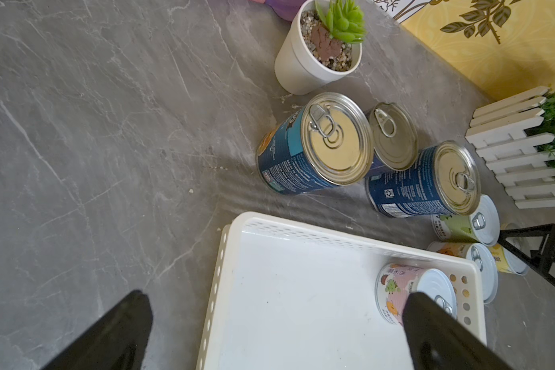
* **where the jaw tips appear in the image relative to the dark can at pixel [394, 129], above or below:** below
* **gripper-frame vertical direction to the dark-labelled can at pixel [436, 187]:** down
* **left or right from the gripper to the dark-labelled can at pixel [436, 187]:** right
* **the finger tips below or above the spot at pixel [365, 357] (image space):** above
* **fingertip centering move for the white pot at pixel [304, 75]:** 4 cm right and 2 cm up
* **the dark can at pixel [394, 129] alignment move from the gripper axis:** 14 cm right and 2 cm down
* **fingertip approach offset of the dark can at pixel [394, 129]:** 21 cm
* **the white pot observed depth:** 32 cm
